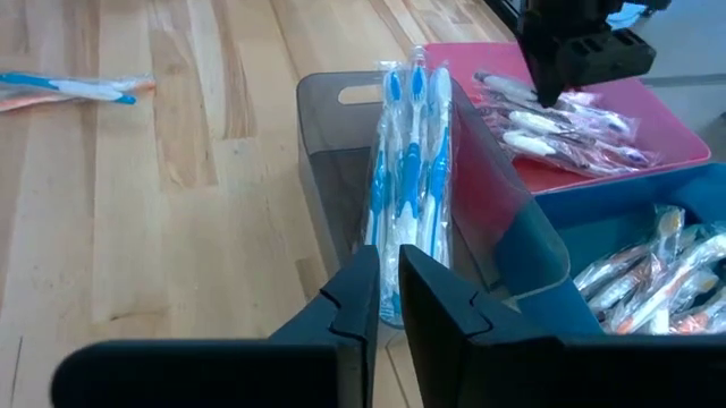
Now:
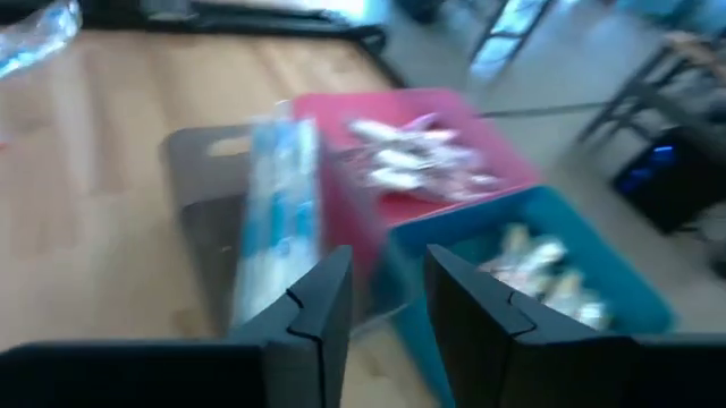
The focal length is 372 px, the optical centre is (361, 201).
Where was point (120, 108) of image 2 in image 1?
[248, 53]
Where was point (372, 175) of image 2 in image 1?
[507, 136]
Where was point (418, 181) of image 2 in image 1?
[556, 148]
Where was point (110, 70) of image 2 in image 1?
[238, 16]
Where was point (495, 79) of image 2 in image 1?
hidden
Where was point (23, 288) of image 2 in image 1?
[169, 220]
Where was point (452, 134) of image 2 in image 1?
[596, 96]
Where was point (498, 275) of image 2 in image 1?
[648, 265]
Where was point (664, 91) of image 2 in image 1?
out of view
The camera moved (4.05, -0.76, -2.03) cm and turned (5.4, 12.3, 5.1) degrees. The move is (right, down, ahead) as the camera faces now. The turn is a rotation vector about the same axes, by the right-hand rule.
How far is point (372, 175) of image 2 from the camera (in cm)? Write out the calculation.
In image 1: (507, 136)
Lens distortion: small
Without the rotation = (507, 136) rotated by (-5.4, -12.3, -5.1) degrees = (415, 166)
Disparity in x = 415 - 372 = 43 px
Pixels from centre = 415 - 361 = 54 px
Depth = (focal length * move right - pixels from centre * move ahead) / disparity = (372 * 4.05 - 54 * (-2.03)) / 43 = (1506.6 - (-109.62)) / 43 = 1616.22 / 43 = 37.6 cm
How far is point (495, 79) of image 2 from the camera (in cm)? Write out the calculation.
In image 1: hidden, so can't triangulate
Depth by eye: about 301.4 cm
